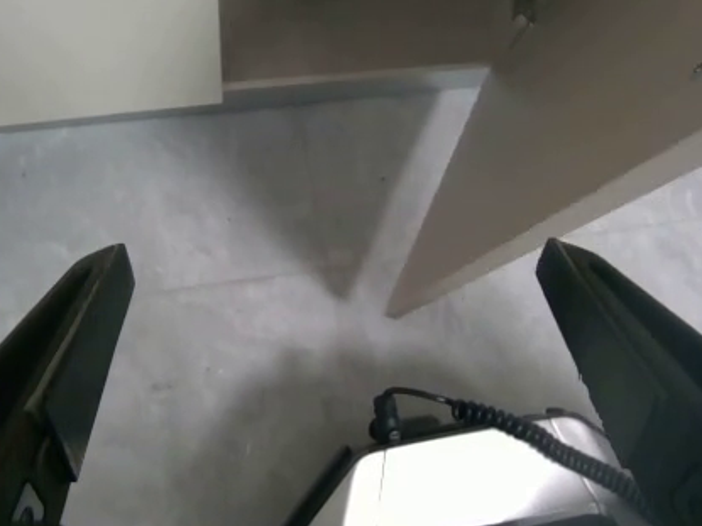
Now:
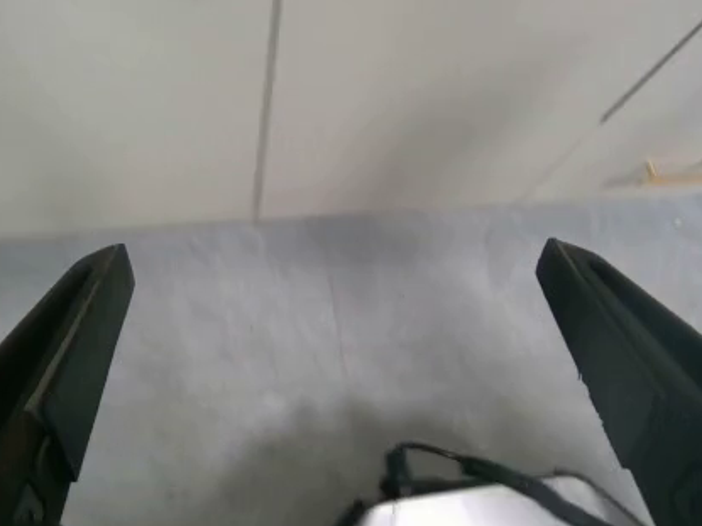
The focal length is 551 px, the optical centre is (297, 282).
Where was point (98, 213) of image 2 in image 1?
[51, 98]
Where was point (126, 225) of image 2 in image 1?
[79, 117]
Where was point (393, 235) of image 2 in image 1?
[374, 119]
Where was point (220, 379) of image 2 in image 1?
[198, 273]
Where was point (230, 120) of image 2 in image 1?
out of view
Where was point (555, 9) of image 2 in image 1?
out of view
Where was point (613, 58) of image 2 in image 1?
out of view
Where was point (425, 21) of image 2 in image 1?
out of view
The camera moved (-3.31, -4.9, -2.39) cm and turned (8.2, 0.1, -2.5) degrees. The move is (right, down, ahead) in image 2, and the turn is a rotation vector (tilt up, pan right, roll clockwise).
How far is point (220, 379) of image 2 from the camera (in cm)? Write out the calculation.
In image 1: (198, 273)
Lens distortion: small
Without the rotation = (198, 273) rotated by (-8.2, -0.1, 2.5) degrees = (195, 348)
Parallax in y = 348 − 379 = -31 px
Pixels from centre = 348 − 282 = 66 px
Depth = (focal length × move down − pixels from centre × move ahead) / parallax = (551 × (-4.9) − 66 × (-2.39)) / (-31) = (-2699.9 − (-157.74)) / (-31) = -2542.16 / (-31) = 82.0 cm
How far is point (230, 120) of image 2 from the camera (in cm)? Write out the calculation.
In image 1: out of view, so can't triangulate
Estimated depth ≈ 56.1 cm
